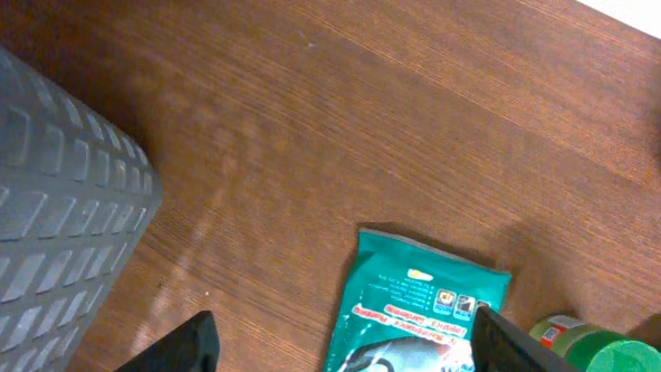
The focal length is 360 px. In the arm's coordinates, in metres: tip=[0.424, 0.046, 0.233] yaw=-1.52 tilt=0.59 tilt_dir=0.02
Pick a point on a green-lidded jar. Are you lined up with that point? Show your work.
Green-lidded jar: pixel (618, 359)
Spot straight below the gripper: (339, 272)
Offset right in the image ≈ 0.197 m
Offset up in the image ≈ -0.053 m
Image right, in the arm's axes = (cos(yaw), sin(yaw)) = (cos(-1.52), sin(-1.52)) = (0.051, -0.999)
Image up, in the arm's axes = (-sin(yaw), cos(yaw)) = (0.999, 0.051)
Move = offset right × image right + offset up × image up = 0.197 × (0.051, -0.999) + (-0.053) × (0.999, 0.051) = (-0.043, -0.200) m
New position = tip + move = (0.424, 0.046) + (-0.043, -0.200) = (0.381, -0.154) m
Length of the move = √((-0.043)² + (-0.200)²) = 0.205 m
Lined up (within 0.02 m)? 0.205 ≥ 0.02, so no
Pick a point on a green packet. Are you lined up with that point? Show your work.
Green packet: pixel (399, 359)
Spot straight below the gripper: (339, 272)
Offset right in the image ≈ 0.052 m
Offset up in the image ≈ -0.072 m
Image right, in the arm's axes = (cos(yaw), sin(yaw)) = (cos(-1.52), sin(-1.52)) = (0.051, -0.999)
Image up, in the arm's axes = (-sin(yaw), cos(yaw)) = (0.999, 0.051)
Move = offset right × image right + offset up × image up = 0.052 × (0.051, -0.999) + (-0.072) × (0.999, 0.051) = (-0.069, -0.056) m
New position = tip + move = (0.424, 0.046) + (-0.069, -0.056) = (0.355, -0.010) m
Length of the move = √((-0.069)² + (-0.056)²) = 0.089 m
Lined up (within 0.02 m)? 0.089 ≥ 0.02, so no
